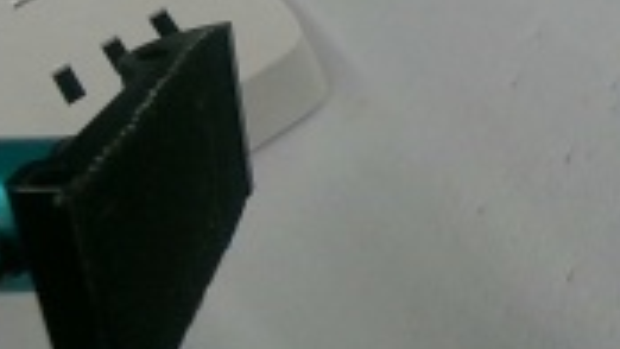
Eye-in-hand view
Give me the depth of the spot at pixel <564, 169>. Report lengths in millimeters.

199

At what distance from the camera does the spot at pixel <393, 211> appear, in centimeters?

20.7

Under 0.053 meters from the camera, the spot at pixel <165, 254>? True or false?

false

